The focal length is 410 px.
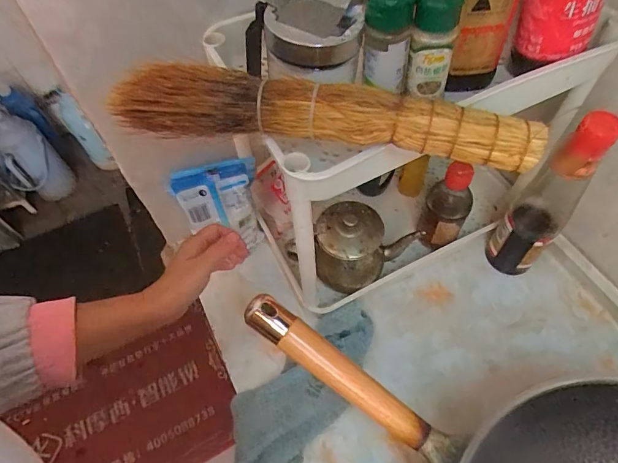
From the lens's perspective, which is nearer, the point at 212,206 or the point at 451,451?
the point at 451,451

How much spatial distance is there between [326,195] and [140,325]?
22.0 cm

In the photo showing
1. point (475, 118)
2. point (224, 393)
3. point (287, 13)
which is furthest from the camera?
point (224, 393)

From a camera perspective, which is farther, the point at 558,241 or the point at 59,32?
the point at 558,241

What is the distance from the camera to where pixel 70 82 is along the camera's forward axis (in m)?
0.385

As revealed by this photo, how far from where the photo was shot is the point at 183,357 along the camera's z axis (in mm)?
1240

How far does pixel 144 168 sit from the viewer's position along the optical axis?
0.480 meters

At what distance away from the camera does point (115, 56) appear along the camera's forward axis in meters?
0.389

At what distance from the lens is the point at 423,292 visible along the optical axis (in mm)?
566

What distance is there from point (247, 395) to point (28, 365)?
24.3 centimetres

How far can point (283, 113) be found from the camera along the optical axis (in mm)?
287

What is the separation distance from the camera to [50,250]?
154.6 cm

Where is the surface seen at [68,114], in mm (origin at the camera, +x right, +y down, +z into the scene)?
(-966, -472, 1640)

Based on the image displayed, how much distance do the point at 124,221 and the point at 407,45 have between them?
1468mm

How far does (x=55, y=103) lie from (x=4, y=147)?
309mm

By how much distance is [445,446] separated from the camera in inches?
13.62

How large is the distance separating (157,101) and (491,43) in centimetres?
28.5

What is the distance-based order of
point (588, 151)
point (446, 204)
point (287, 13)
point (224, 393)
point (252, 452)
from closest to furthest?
point (287, 13), point (588, 151), point (252, 452), point (446, 204), point (224, 393)

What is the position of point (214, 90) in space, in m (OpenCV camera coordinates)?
(-0.067, -0.101, 0.292)

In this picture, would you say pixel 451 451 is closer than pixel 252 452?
Yes

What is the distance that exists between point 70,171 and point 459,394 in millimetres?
1631

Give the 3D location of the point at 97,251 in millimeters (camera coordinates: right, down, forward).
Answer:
(-813, 76, 1565)

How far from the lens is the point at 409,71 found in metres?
0.355
